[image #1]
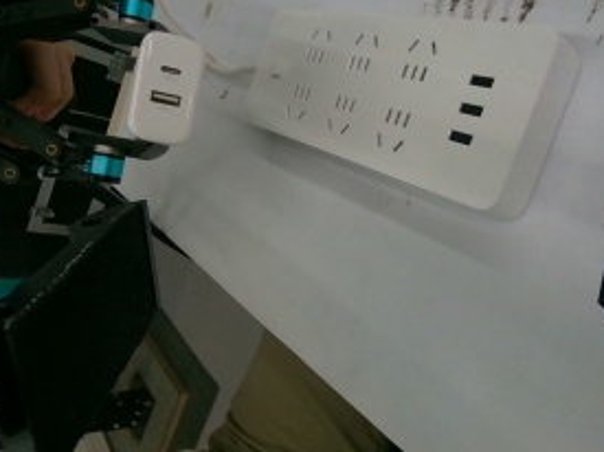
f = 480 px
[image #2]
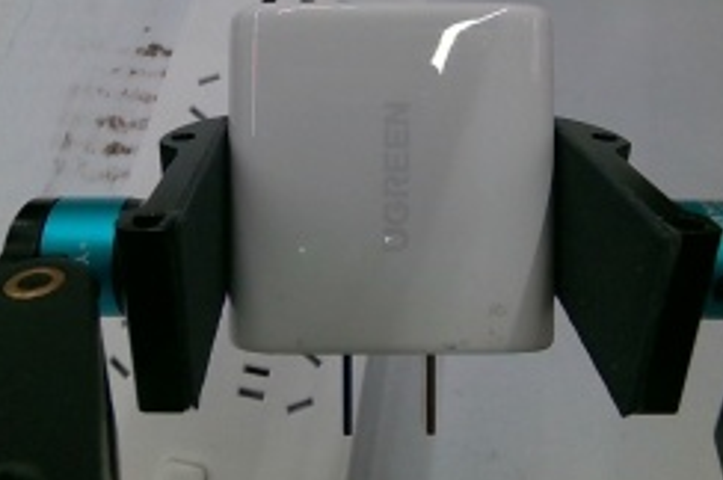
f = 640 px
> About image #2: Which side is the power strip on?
Left.
